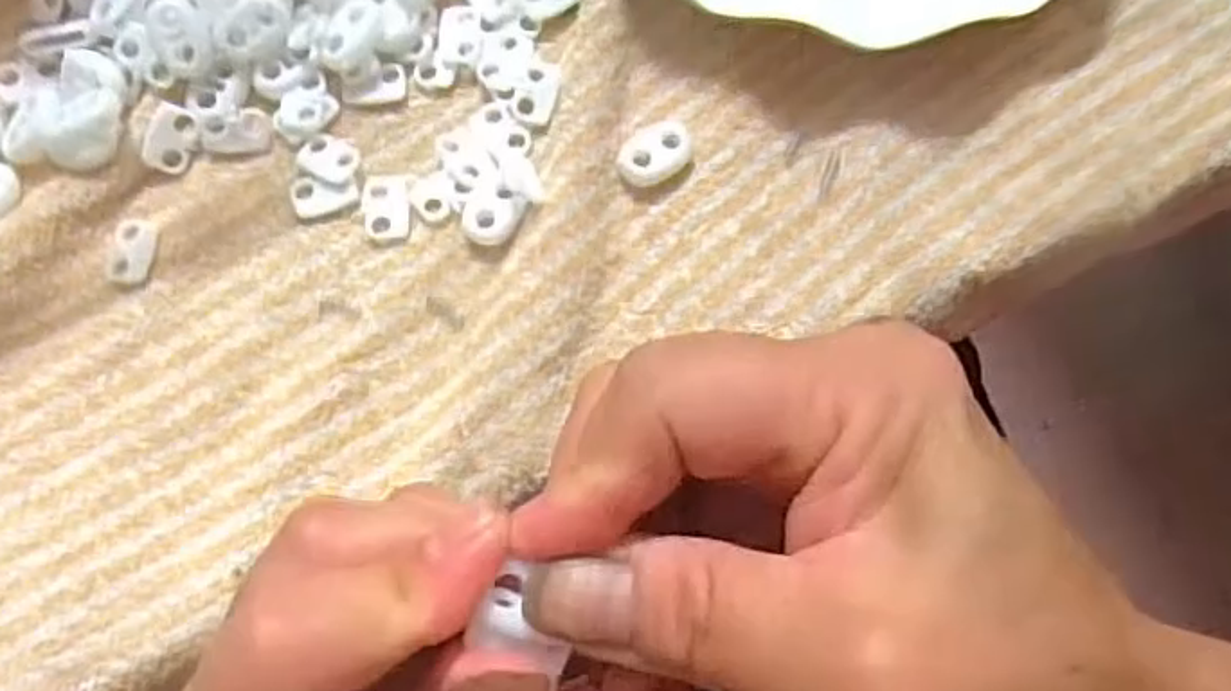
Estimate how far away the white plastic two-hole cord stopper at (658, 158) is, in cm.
29.4
